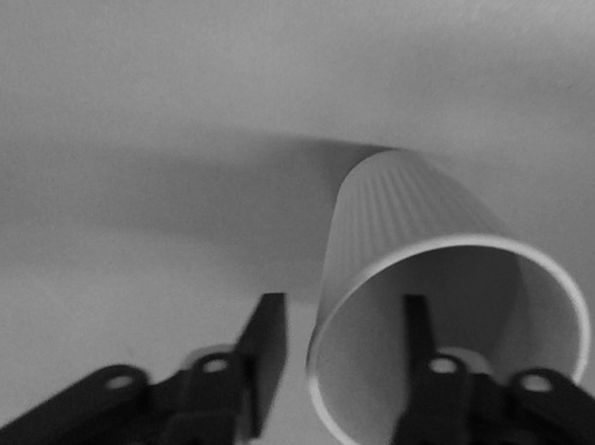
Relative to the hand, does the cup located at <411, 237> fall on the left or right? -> right
